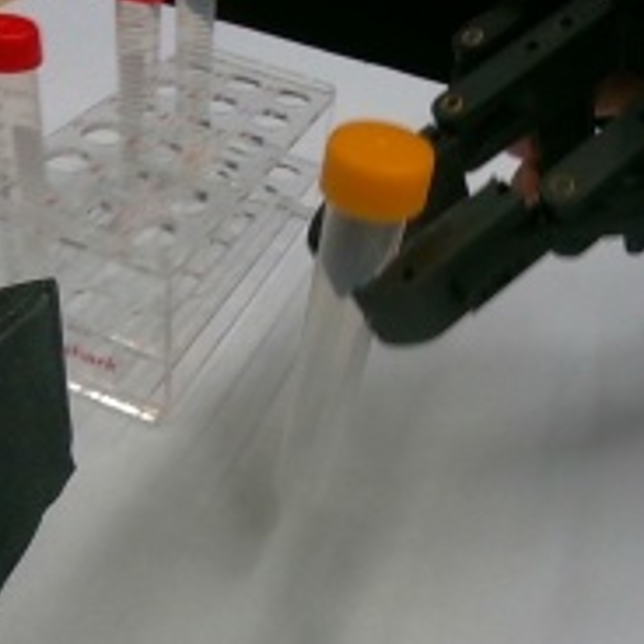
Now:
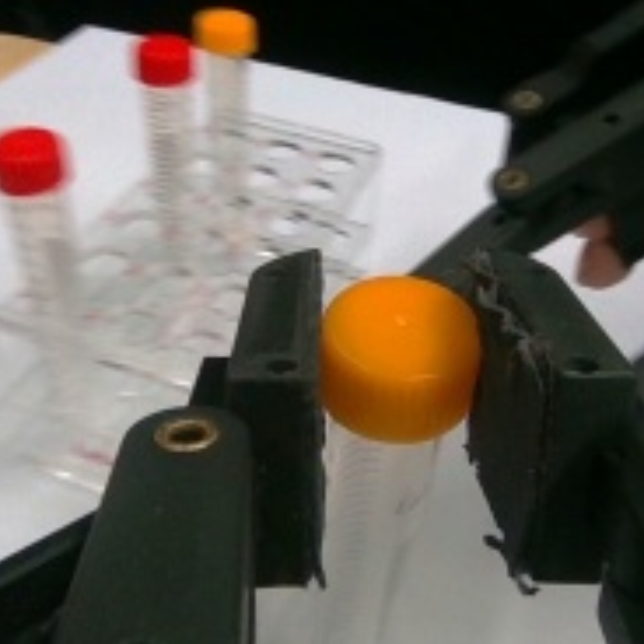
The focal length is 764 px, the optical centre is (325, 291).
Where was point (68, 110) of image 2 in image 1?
hidden
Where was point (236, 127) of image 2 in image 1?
[201, 62]
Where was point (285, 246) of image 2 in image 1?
[240, 163]
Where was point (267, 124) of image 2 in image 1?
[232, 61]
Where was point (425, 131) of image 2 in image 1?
[383, 98]
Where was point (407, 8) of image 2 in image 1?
out of view
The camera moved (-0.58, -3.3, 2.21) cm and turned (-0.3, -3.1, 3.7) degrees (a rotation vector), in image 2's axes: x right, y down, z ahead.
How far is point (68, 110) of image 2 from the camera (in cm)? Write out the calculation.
Same point in image 1: hidden, so can't triangulate
Estimated depth ≈ 47.9 cm
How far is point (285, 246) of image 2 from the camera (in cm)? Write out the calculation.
Same point in image 1: (240, 163)
Lens distortion: small
Corrected for the turn = (240, 163) rotated by (0.3, 3.1, -3.7) degrees = (273, 164)
Parallax in y = 164 - 246 = -82 px
Pixels from centre = 164 - 291 = -127 px
Depth = (focal length · move down - pixels from centre · move ahead) / parallax = (764 · (-3.3) - (-127) · 2.21) / (-82) = (-2521.2 - (-280.67)) / (-82) = -2240.53 / (-82) = 27.3 cm
